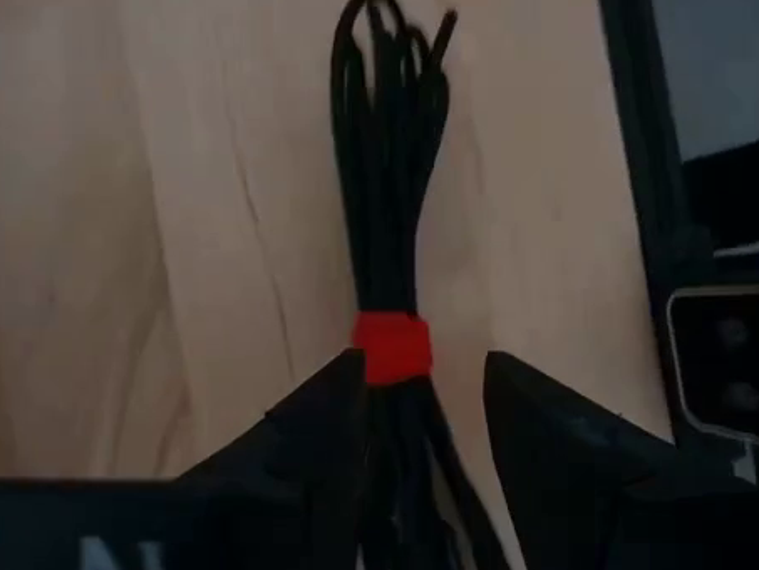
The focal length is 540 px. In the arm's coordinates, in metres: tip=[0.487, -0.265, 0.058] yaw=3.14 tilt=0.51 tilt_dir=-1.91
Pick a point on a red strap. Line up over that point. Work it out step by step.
Red strap: pixel (389, 349)
Going straight down, the gripper lands at: (399, 376)
Error right in the image ~ -0.003 m
Error up in the image ~ 0.007 m
Image right, in the arm's axes = (cos(yaw), sin(yaw)) = (cos(3.14), sin(3.14)) = (-1.000, 0.002)
Image up, in the arm's axes = (-sin(yaw), cos(yaw)) = (-0.002, -1.000)
Move = error right * image right + error up * image up = -0.003 * (-1.000, 0.002) + 0.007 * (-0.002, -1.000) = (0.003, -0.007) m
New position = tip + move = (0.487, -0.265) + (0.003, -0.007) = (0.490, -0.272) m
Length of the move = sqrt(0.003**2 + (-0.007)**2) = 0.008 m
Lined up before the move (within 0.02 m)? 0.008 < 0.02, so yes
